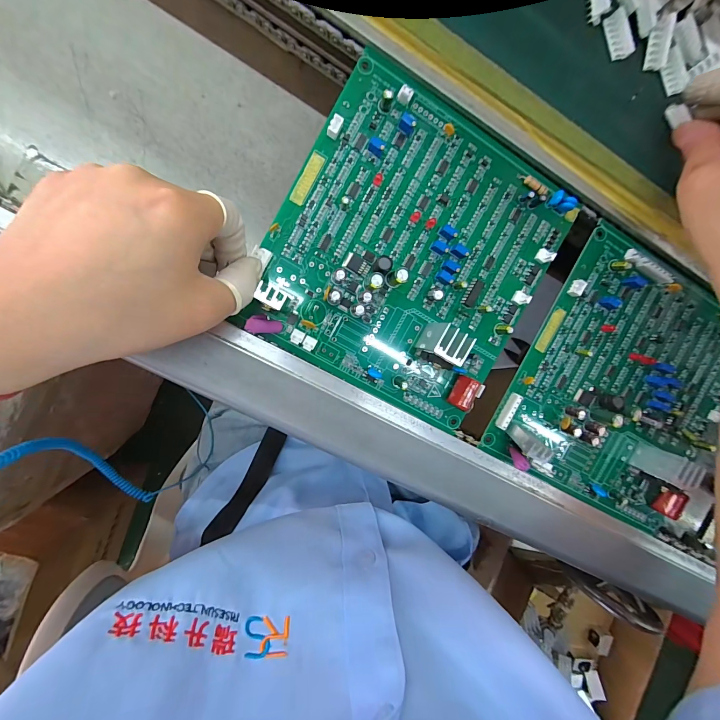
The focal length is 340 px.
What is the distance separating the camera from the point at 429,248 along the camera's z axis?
232mm

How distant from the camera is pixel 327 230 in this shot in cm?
22.2

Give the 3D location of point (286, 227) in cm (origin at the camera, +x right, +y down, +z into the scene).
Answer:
(-4.7, -8.4, 21.8)

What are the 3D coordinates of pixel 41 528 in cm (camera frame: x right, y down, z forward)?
(-58.6, 31.0, 63.4)

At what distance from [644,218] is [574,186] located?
5.5 centimetres

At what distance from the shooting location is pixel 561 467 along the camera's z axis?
266mm

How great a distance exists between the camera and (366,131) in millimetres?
218

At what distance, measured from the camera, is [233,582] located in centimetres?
18.5

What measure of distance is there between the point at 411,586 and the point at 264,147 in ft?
1.179

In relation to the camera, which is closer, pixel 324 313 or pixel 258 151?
pixel 324 313

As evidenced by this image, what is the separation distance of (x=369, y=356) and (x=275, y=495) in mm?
200

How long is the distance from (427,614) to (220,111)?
1.345 ft

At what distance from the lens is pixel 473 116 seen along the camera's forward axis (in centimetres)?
22.5

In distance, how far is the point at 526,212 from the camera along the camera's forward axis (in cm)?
23.9

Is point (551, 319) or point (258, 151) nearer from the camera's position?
point (551, 319)

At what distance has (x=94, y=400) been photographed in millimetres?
594

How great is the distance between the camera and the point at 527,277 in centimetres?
24.4

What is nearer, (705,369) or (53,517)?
(705,369)

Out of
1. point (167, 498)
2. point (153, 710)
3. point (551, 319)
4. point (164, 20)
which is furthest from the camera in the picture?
point (167, 498)

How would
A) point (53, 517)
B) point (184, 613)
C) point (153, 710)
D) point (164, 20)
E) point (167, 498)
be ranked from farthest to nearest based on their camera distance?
point (53, 517) → point (167, 498) → point (164, 20) → point (184, 613) → point (153, 710)

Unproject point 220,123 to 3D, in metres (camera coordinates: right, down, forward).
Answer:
(-0.121, -0.205, 0.298)

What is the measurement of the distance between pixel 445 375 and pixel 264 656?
187mm

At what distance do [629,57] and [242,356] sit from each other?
1.059 feet
